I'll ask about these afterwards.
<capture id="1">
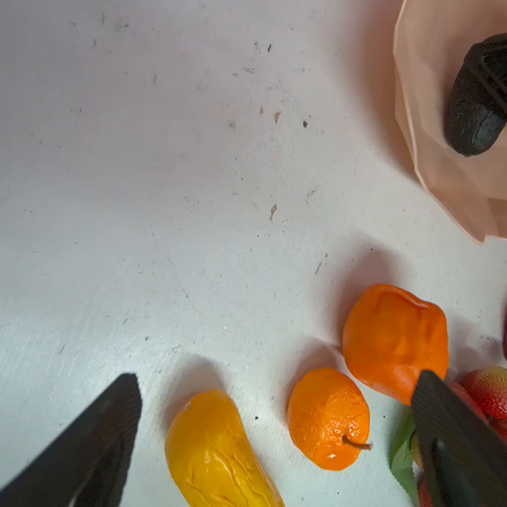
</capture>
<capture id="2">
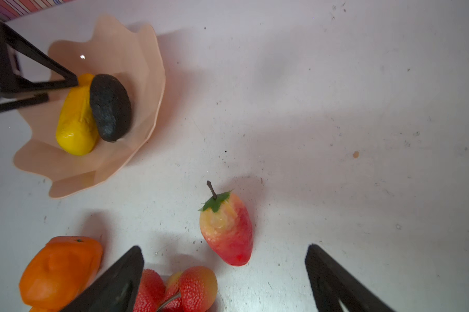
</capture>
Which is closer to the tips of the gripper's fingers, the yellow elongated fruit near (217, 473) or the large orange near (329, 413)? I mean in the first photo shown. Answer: The yellow elongated fruit.
